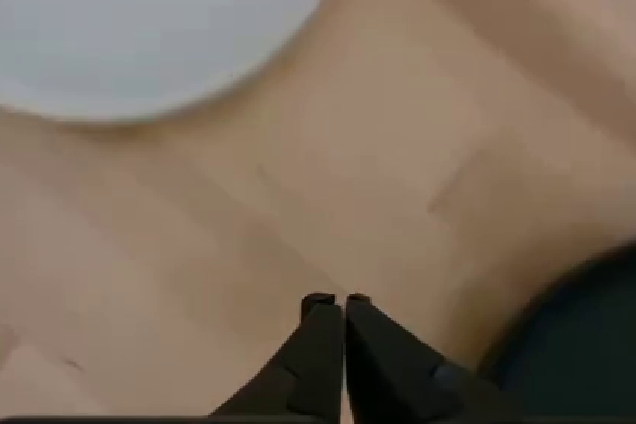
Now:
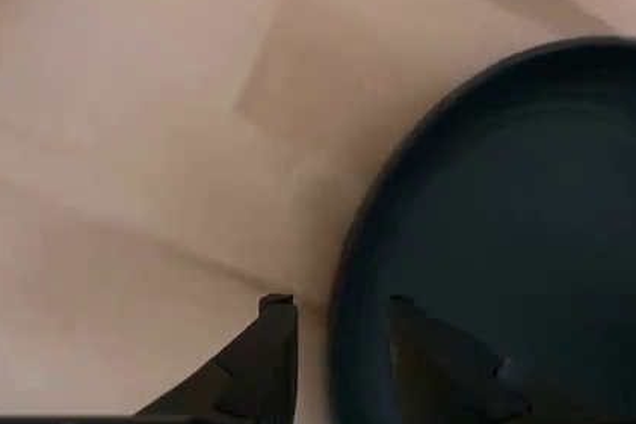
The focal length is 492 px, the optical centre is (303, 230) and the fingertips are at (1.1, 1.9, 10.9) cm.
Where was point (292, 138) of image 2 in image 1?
[466, 241]
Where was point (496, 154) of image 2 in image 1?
out of view
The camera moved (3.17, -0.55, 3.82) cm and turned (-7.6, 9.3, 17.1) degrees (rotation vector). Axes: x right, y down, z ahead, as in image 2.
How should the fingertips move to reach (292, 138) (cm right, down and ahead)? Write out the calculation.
Same point in image 1: (466, 241)
Lens distortion: small
Corrected for the turn = (466, 241) rotated by (7.6, -9.3, -17.1) degrees = (370, 142)
Shift in x = 370 - 292 = 78 px
Pixels from centre = 370 - 303 = 67 px
Depth = (focal length * move right - pixels from centre * move ahead) / shift = (492 * 3.17 - 67 * 3.82) / 78 = (1559.64 - 255.94) / 78 = 1303.7 / 78 = 16.7 cm
Right of the camera = (x - centre x) * depth / focal length = (292 - 303) * 16.7 / 492 = -0.4 cm
Down from the camera = (y - centre y) * depth / focal length = (138 - 230) * 16.7 / 492 = -3.1 cm
From the fingertips = (right, down, depth) - fingertips = (-0.4, -3.1, 16.7) - (1.1, 1.9, 10.9) = (-1.5, -5.0, 5.8) cm
Between the fingers? no
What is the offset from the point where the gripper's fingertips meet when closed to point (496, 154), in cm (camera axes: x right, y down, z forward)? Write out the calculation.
Same point in image 1: out of view, so can't triangulate
Depth by eye: about 17.5 cm
Right of the camera = (x - centre x) * depth / focal length = (496 - 303) * 17.5 / 492 = 6.9 cm
Down from the camera = (y - centre y) * depth / focal length = (154 - 230) * 17.5 / 492 = -2.7 cm
From the fingertips = (right, down, depth) - fingertips = (6.9, -2.7, 17.5) - (1.1, 1.9, 10.9) = (5.8, -4.6, 6.6) cm
Between the fingers? no
